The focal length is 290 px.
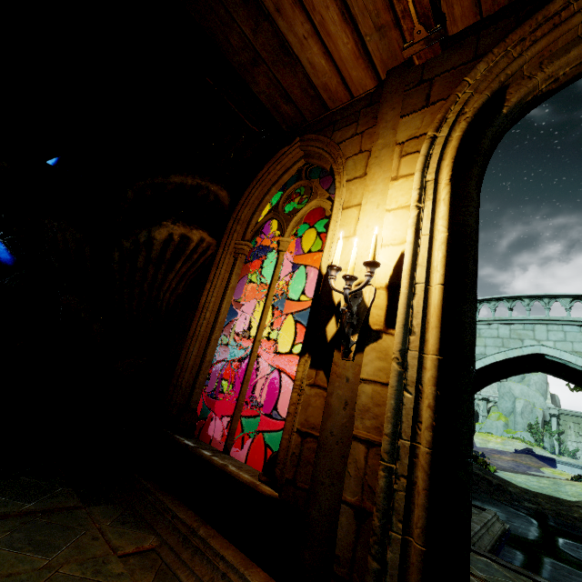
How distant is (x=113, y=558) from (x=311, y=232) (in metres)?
6.67

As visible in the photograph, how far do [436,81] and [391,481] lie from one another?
3506 millimetres

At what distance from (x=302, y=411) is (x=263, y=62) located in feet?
13.6

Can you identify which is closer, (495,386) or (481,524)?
(481,524)

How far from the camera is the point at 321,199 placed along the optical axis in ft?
12.6

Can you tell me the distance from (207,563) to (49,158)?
6048 mm

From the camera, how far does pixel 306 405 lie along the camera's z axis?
2443 mm

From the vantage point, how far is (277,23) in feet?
10.8

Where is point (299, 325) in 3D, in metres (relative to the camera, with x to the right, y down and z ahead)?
(0.22, 0.86, 7.37)

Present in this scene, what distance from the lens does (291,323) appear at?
288 inches

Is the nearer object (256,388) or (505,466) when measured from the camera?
(505,466)

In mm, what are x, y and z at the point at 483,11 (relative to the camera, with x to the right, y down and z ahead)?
(1845, -2682, 2791)

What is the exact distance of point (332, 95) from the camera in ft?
12.8

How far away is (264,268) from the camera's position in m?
5.20

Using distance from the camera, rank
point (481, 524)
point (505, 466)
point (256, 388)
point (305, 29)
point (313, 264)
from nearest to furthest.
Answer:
point (305, 29) < point (481, 524) < point (313, 264) < point (505, 466) < point (256, 388)

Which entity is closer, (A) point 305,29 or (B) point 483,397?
(A) point 305,29

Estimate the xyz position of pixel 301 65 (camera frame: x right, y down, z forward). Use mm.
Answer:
(131, -2820, 3646)

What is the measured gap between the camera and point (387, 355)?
6.82ft

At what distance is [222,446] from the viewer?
3.41 m

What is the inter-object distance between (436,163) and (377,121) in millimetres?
1107

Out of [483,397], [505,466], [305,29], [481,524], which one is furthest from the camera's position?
[483,397]

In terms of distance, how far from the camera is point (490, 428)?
1593 inches

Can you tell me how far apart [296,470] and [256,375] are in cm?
2708
